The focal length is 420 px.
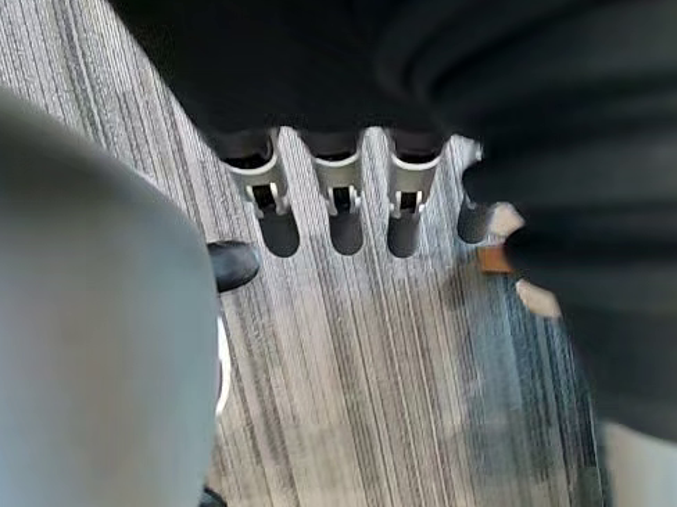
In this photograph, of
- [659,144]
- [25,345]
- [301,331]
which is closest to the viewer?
[659,144]

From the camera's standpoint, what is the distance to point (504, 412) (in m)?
0.654

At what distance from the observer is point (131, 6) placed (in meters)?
0.071

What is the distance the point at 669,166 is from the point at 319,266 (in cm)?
57.0

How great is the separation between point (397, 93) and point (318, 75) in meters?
0.014

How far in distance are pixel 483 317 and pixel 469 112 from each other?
63.4cm

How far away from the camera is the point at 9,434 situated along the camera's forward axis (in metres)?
0.111

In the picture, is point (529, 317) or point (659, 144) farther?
point (529, 317)

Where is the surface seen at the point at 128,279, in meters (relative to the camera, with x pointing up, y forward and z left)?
(-0.010, 0.158, 0.076)

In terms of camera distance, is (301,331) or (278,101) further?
(301,331)

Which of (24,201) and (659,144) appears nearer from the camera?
(659,144)

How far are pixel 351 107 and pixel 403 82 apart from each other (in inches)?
0.66

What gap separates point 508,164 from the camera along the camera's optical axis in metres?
0.060

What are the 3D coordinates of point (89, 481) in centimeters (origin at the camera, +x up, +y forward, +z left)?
(-6.9, 12.8, 7.5)

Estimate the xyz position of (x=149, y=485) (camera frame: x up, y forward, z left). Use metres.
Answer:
(-0.083, 0.149, 0.067)

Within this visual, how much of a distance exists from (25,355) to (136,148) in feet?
1.702

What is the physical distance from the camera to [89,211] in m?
0.152

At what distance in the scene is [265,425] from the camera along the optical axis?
59.9 centimetres

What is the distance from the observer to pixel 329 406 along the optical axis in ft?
2.011

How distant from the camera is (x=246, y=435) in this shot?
0.596m

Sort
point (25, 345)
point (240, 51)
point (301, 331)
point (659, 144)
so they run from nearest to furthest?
point (659, 144), point (240, 51), point (25, 345), point (301, 331)

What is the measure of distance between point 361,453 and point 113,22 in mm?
681

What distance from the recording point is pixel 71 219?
145mm
